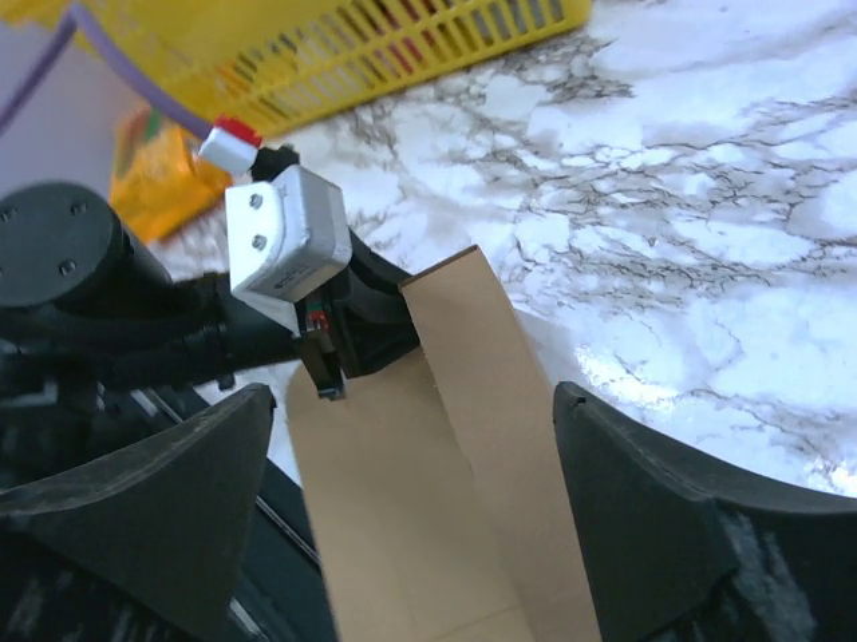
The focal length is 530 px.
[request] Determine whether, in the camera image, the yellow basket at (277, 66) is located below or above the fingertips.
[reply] above
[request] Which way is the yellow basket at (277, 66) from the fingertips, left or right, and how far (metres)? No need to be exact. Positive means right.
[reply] -0.13
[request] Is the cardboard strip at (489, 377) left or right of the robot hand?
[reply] right
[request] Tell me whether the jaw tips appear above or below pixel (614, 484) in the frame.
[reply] above
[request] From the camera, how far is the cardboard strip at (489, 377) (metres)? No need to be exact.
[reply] 0.25
